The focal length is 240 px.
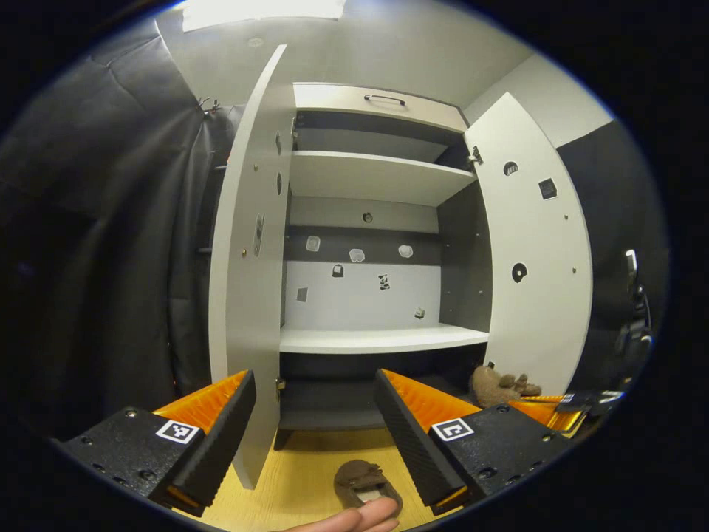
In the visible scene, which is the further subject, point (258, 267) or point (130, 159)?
point (130, 159)

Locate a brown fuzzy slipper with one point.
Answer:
(367,484)

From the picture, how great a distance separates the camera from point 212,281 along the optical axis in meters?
0.142

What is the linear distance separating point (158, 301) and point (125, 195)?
1.217 feet

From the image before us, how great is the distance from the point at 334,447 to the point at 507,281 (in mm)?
562

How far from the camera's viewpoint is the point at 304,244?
26.32 inches

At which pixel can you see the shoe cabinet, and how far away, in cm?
(369, 111), 49.1 cm

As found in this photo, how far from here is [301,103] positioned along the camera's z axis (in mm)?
463

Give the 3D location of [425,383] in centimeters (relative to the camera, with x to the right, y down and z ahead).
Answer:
(21.9, 37.2, 57.8)

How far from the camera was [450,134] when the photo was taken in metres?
0.554

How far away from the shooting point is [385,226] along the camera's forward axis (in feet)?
2.349

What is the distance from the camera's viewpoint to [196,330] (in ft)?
2.031

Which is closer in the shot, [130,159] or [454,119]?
[130,159]

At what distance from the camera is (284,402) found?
431 mm

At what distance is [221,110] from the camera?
718mm

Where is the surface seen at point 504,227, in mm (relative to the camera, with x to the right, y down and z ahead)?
(328, -92, 431)

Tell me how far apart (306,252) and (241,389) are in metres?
0.580

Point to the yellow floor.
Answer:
(299, 473)

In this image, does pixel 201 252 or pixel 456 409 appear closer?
pixel 456 409

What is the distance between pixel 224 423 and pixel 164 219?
75.2 cm
